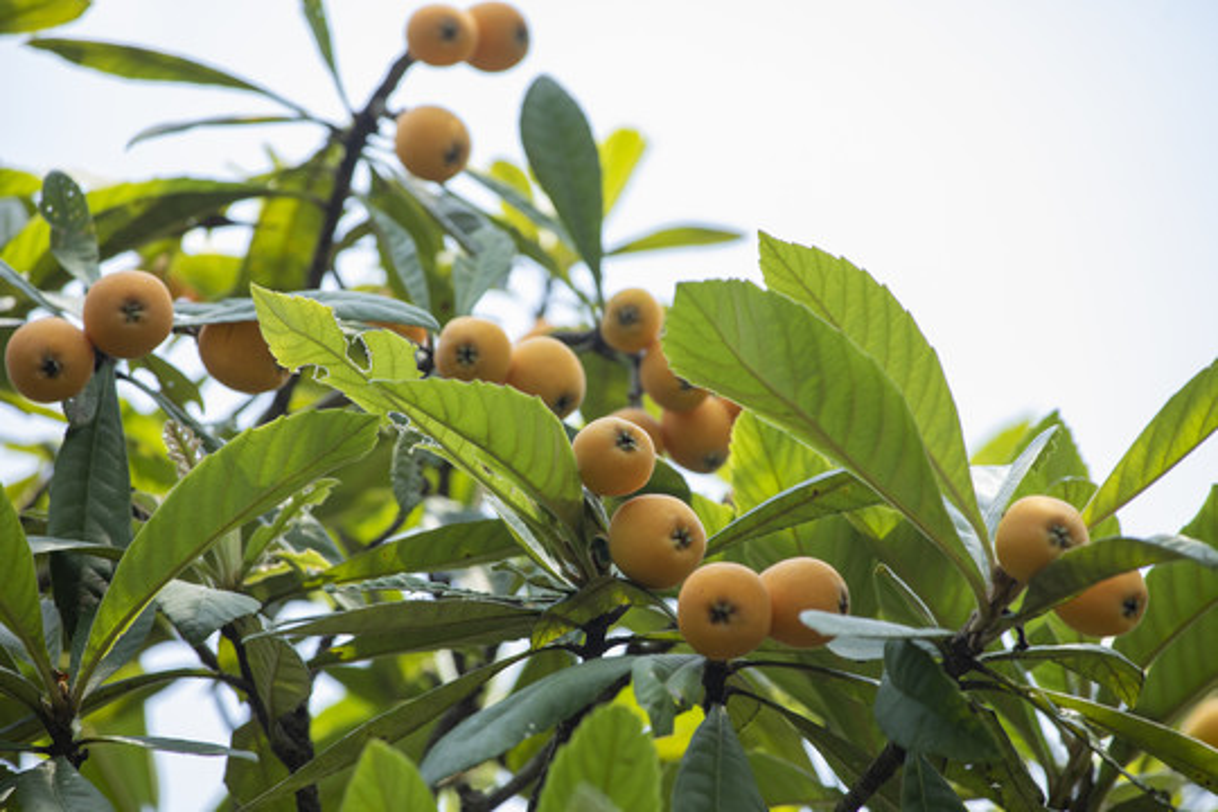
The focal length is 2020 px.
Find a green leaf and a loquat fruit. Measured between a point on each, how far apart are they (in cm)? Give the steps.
Green leaf: at (452, 425), depth ≈ 66.9 cm
Loquat fruit: at (657, 540), depth ≈ 69.6 cm
Difference across the image ≈ 7.9 cm
Depth difference = 69.6 - 66.9 = 2.7 cm
Straight-line distance = √(difference across the image² + depth difference²) = √(7.9² + 2.7²) = 8.3 cm
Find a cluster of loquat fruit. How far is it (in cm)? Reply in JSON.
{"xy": [567, 391], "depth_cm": 84.1}
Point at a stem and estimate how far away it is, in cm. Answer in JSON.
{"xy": [350, 165], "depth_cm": 102.8}
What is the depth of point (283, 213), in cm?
107.7
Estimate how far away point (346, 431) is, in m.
0.686
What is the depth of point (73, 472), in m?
0.784
